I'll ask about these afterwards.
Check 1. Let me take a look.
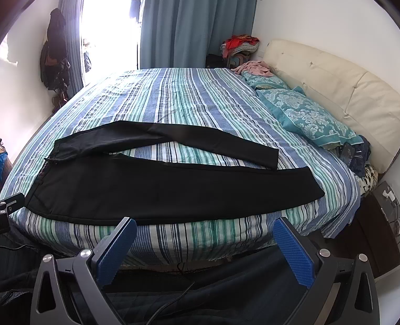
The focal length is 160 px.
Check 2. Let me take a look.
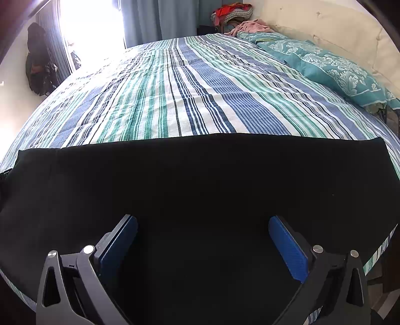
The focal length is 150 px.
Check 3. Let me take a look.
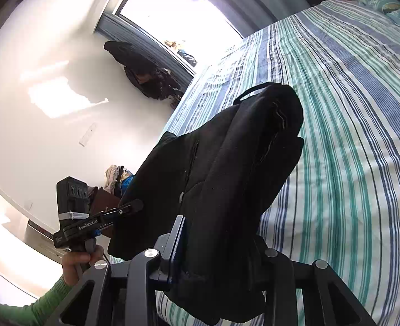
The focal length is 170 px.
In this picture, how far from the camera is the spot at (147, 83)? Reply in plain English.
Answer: 2.249 metres, roughly.
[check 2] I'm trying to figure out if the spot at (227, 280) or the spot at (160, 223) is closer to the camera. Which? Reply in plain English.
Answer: The spot at (227, 280).
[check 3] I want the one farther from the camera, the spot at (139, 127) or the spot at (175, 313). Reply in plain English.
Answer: The spot at (139, 127) is the more distant one.
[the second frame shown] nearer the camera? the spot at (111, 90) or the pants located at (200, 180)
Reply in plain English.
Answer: It looks like the pants located at (200, 180) is nearer.
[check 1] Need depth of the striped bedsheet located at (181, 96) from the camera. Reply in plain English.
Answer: Its depth is about 0.901 metres.
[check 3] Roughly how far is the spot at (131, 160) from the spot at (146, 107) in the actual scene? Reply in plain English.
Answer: Around 0.868 metres, point to point.
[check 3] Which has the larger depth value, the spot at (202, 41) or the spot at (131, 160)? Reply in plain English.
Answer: The spot at (202, 41) lies farther out.
